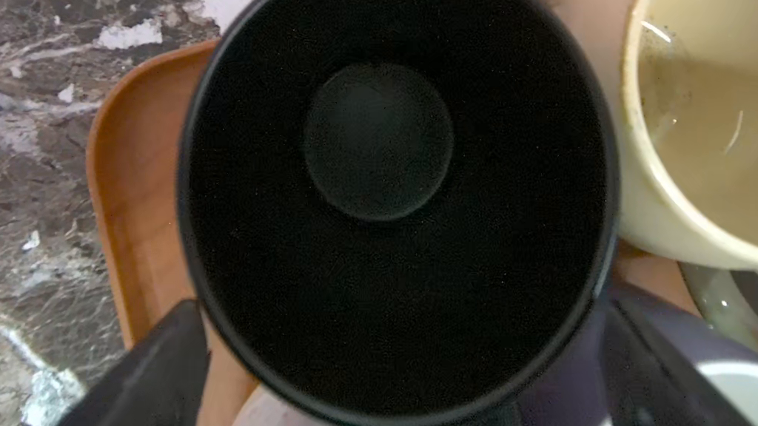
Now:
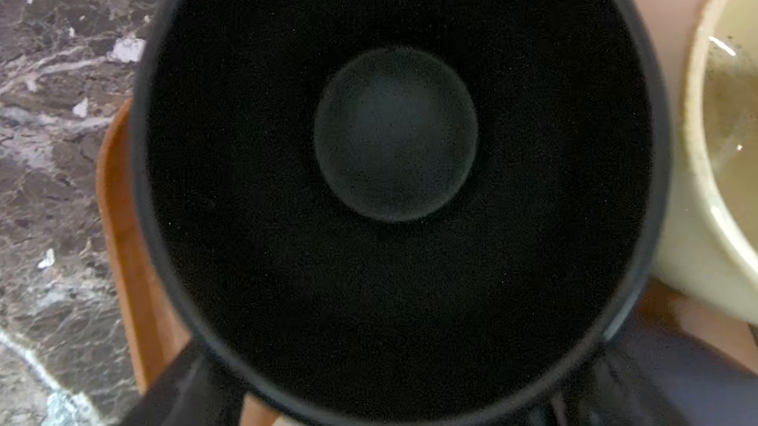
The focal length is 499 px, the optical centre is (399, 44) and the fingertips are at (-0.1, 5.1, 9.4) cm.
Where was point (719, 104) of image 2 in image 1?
[657, 86]
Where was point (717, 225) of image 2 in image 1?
[660, 185]
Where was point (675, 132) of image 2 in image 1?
[619, 122]
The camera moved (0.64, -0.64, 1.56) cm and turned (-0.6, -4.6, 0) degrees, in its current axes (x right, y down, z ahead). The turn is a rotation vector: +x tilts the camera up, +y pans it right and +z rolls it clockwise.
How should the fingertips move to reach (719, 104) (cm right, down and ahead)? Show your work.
Match in image 1: (657, 86)
Lens distortion: small
With the camera's turn undone = (657, 86) rotated by (0.6, 4.6, 0) degrees = (710, 83)
Parallax in y = 83 - 104 = -21 px
Pixels from centre = 83 - 44 = 39 px
Depth = (focal length * move down - pixels from centre * move ahead) / parallax = (499 * (-0.64) - 39 * 1.56) / (-21) = (-319.36 - 60.84) / (-21) = -380.2 / (-21) = 18.1 cm
Right of the camera = (x - centre x) * depth / focal length = (719 - 399) * 18.1 / 499 = 11.6 cm
Down from the camera = (y - centre y) * depth / focal length = (104 - 44) * 18.1 / 499 = 2.2 cm
From the fingertips = (right, down, depth) - fingertips = (11.6, 2.2, 18.1) - (-0.1, 5.1, 9.4) = (11.7, -2.9, 8.7) cm
Would the fingertips close on that exact spot? no
